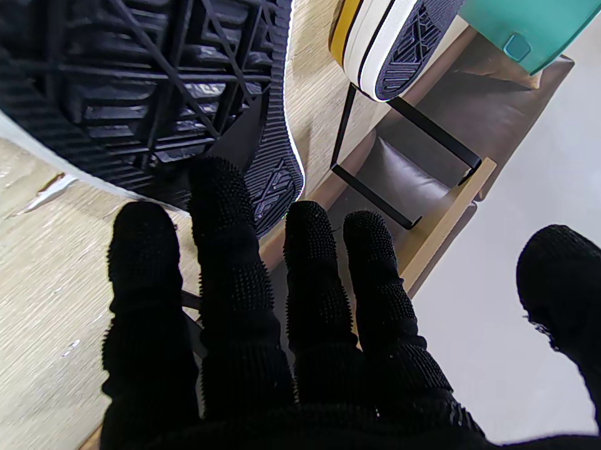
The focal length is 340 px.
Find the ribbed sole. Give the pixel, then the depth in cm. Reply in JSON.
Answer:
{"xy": [124, 93], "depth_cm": 7.8}

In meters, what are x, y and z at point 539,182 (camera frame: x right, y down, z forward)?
(0.400, -0.071, 0.554)

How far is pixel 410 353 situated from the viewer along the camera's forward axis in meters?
0.103

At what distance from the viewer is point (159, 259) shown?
99 millimetres

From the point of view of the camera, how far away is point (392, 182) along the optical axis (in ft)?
1.812

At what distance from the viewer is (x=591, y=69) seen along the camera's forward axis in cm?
61.7

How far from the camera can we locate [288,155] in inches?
6.63

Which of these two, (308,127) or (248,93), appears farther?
(308,127)

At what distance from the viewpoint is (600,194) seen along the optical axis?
1.792 ft

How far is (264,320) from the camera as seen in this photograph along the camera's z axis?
0.088m

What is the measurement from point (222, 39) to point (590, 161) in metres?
0.705

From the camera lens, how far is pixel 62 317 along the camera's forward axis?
0.706 feet

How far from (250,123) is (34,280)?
140mm

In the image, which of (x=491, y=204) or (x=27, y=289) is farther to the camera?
(x=491, y=204)

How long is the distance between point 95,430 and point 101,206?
0.422 m

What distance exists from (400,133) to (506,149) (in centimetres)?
18.4

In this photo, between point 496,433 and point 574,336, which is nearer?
point 574,336

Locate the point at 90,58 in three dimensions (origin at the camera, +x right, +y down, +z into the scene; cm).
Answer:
(-4.1, -3.3, 6.7)
